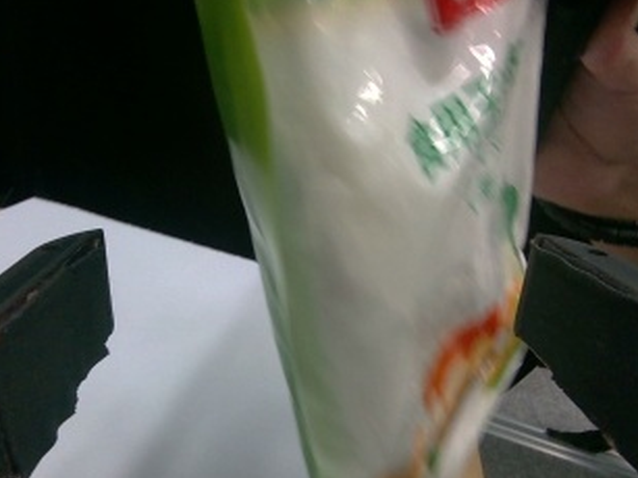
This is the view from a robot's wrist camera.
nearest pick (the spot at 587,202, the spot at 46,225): The spot at 587,202.
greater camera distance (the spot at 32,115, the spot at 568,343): The spot at 32,115.
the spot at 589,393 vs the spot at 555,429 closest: The spot at 589,393.
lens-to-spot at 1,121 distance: 111 cm.
